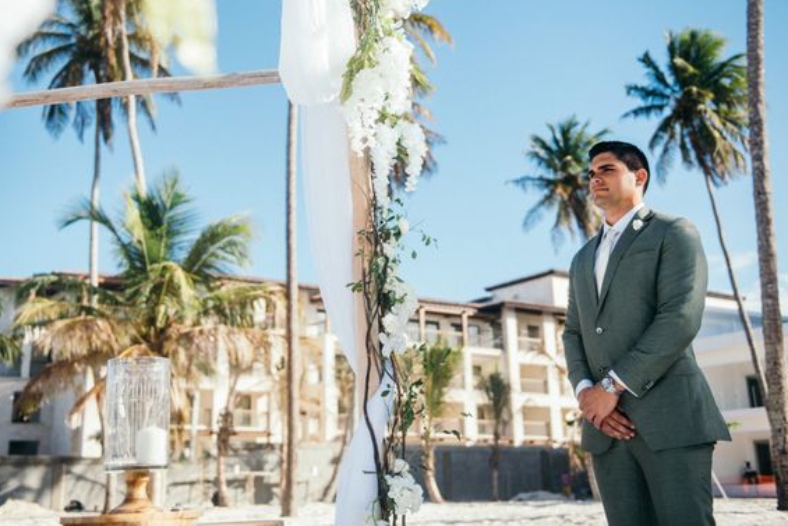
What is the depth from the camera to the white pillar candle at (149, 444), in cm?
332.6
